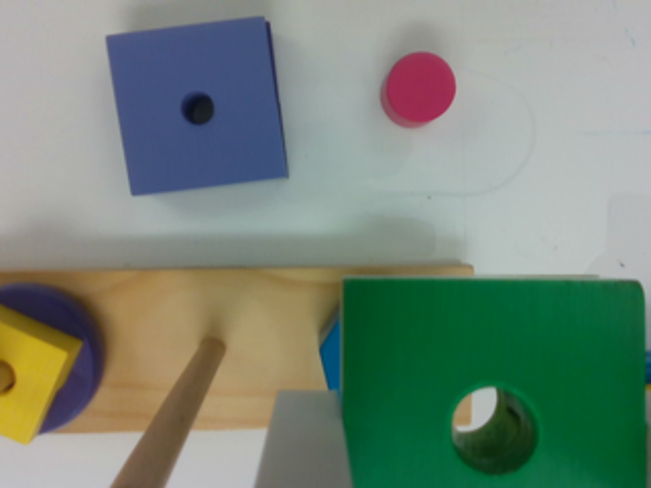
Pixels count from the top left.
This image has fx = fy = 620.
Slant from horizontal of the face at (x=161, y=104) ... 1 deg
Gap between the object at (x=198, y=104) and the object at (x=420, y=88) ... 2.1 in
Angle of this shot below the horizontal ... 85 deg
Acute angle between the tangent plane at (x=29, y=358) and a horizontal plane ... 4 deg
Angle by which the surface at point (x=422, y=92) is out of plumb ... 85 deg
